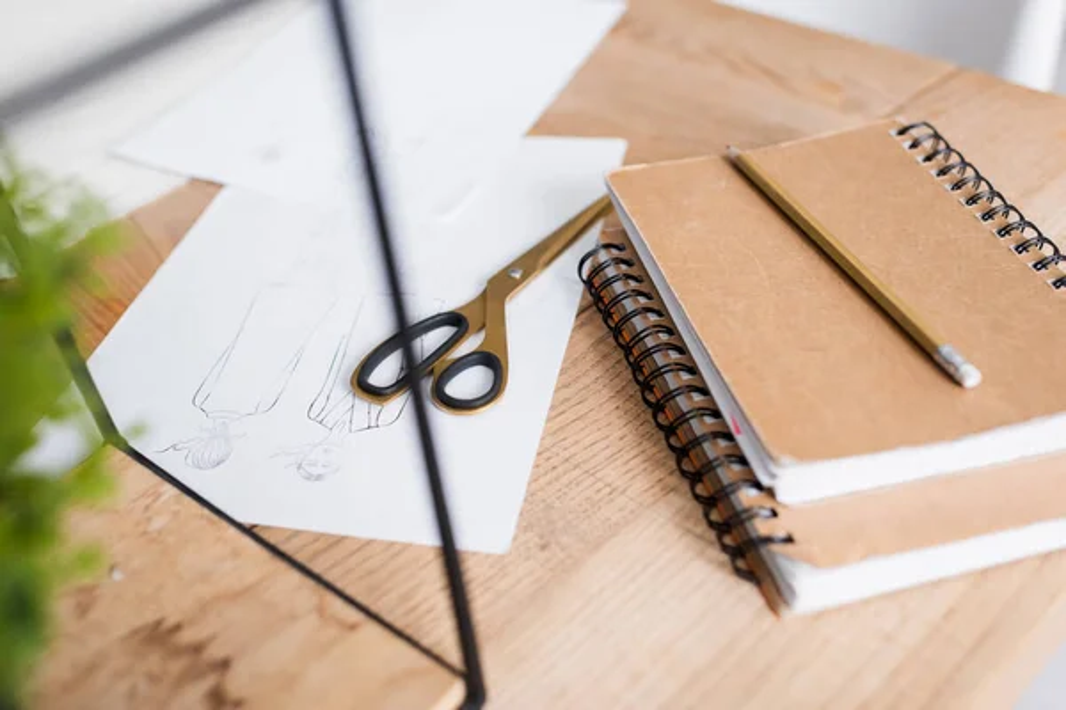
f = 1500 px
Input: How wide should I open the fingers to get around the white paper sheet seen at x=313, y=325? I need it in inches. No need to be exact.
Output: 7
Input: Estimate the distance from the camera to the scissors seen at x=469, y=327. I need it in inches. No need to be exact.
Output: 31
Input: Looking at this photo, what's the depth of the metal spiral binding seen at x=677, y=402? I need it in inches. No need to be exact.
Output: 28
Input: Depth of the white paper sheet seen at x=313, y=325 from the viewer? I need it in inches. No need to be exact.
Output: 32
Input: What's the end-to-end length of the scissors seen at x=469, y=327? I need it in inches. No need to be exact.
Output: 6
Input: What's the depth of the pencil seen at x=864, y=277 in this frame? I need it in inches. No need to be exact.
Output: 29
